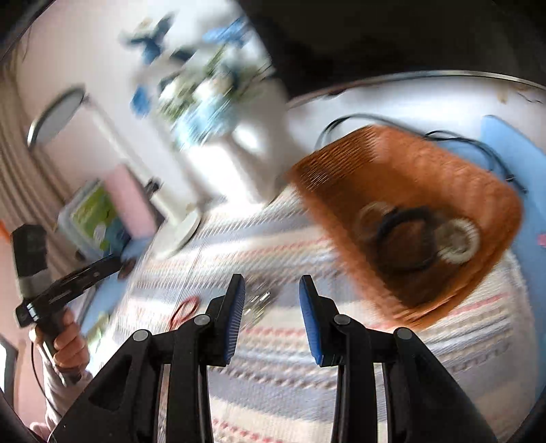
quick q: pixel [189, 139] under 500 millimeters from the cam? Yes.
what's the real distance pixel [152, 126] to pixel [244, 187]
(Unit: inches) Roughly 12.1 inches.
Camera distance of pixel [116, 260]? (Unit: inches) Roughly 8.1 inches.
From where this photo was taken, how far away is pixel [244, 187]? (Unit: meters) Roughly 0.356 meters.
